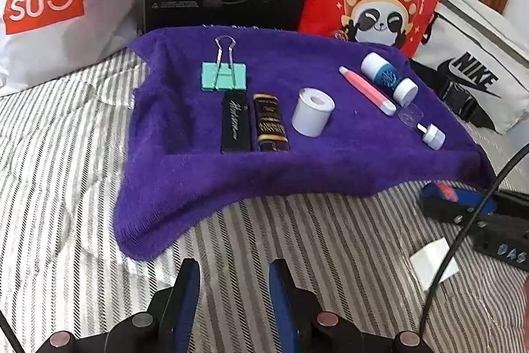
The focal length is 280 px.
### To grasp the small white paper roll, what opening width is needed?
2.8 cm

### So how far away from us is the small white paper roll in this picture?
20.5 cm

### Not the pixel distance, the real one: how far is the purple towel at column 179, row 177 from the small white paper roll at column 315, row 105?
12.5 cm

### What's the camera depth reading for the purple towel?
15.0 cm

